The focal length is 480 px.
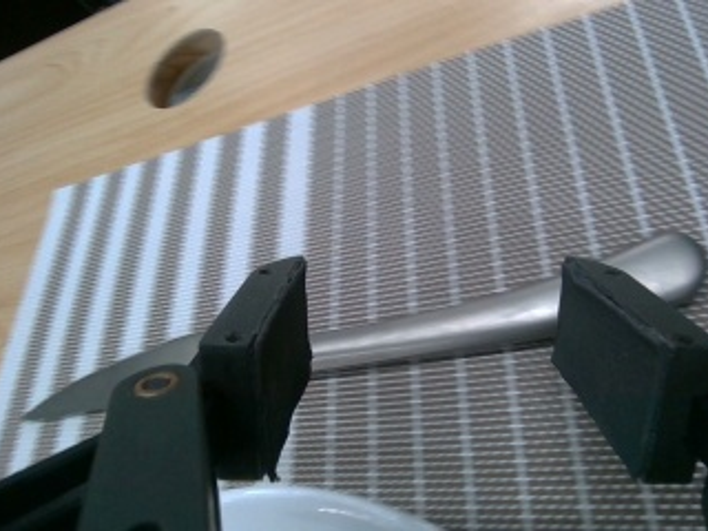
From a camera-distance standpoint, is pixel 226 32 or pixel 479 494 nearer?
pixel 479 494

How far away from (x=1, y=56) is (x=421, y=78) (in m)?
1.504

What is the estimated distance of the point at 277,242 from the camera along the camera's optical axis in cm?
16.7

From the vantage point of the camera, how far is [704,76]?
0.394ft

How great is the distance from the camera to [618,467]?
0.097 meters

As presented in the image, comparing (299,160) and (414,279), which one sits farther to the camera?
(299,160)

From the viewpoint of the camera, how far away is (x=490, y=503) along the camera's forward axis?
10.6cm

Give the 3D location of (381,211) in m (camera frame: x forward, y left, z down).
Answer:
(0.151, -0.009, -0.017)

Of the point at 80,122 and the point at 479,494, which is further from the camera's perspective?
the point at 80,122

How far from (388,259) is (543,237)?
0.045 meters

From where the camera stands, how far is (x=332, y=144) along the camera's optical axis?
0.173 meters

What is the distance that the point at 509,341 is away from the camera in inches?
4.57

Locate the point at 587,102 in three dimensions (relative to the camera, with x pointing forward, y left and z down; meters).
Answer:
(0.133, -0.067, -0.047)

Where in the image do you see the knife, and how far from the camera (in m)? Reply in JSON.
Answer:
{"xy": [443, 326], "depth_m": 0.123}

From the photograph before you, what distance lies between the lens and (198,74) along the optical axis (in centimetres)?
25.0

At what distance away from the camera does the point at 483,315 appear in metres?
0.119

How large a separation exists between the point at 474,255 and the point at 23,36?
4.913 feet

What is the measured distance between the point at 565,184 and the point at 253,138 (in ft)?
0.398
